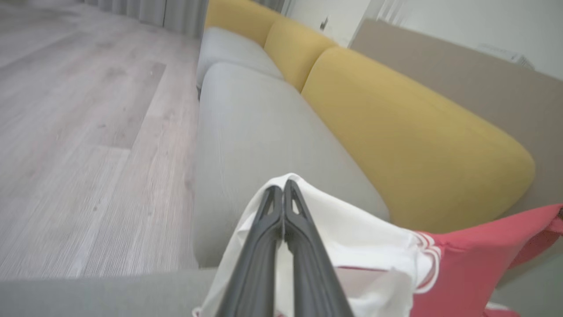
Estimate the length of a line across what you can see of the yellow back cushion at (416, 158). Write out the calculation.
True size ≈ 113.8 cm
Edge pixels: (302, 93), (506, 210)
Size in pixels = √((506 − 302)² + (210 − 93)²) = 235 px
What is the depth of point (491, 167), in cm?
53.9
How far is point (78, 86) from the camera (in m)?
1.12
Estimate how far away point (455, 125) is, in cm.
62.9
